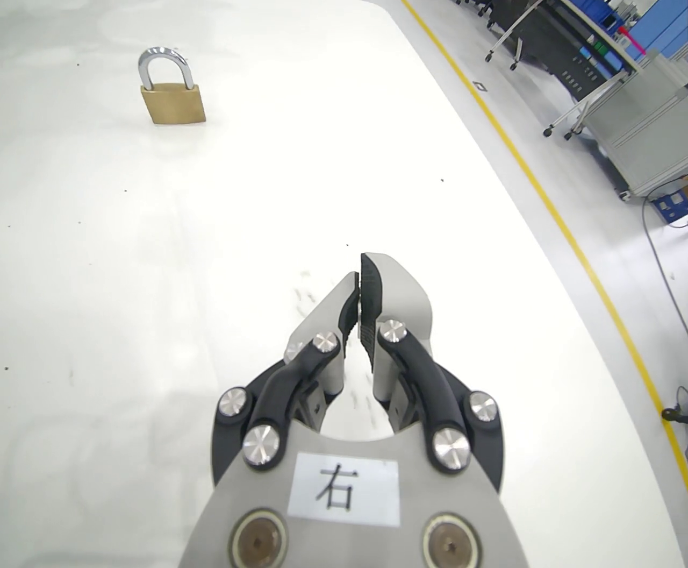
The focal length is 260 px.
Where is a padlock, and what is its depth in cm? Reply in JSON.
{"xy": [173, 96], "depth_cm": 20.1}
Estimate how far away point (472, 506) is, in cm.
5.0
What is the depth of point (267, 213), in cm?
21.3
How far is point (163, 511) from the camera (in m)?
0.126
